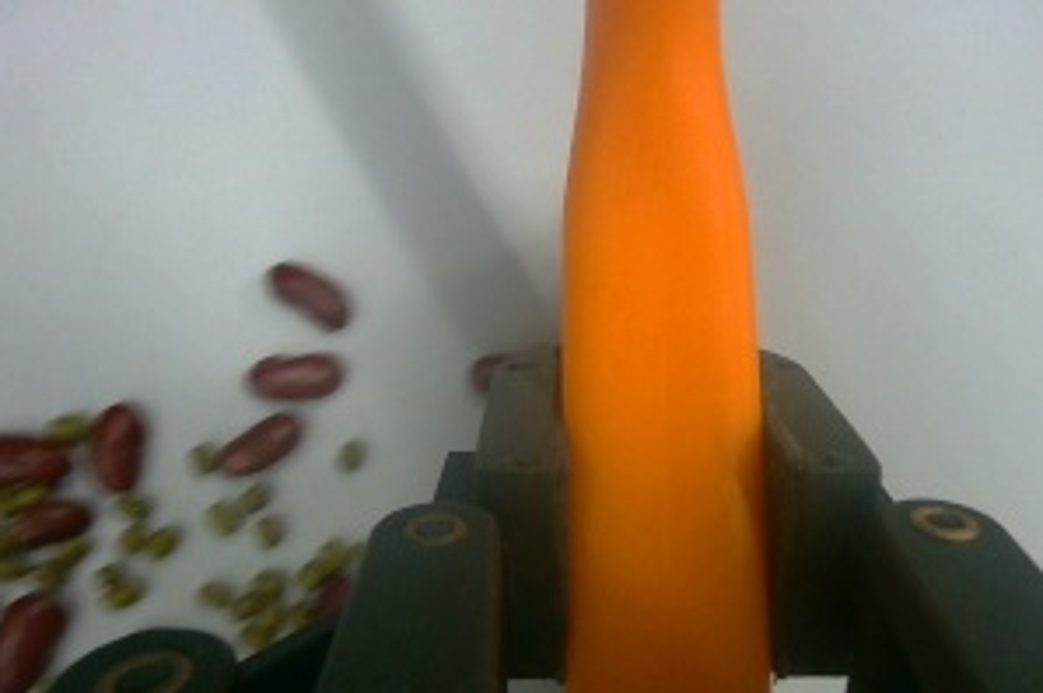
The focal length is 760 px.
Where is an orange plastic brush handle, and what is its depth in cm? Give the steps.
Position in the image: (663, 414)
Opposite edges: (565, 421), (757, 419)
Apparent size = sqrt((757 - 565)**2 + (421 - 419)**2) = 192 px
Physical size ~ 2.1 cm
Distance = focal length * physical size / apparent size = 760 * 2.1 / 192 = 8.3 cm
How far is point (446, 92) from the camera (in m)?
0.15
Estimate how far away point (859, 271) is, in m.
0.17
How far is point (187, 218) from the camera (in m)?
0.13
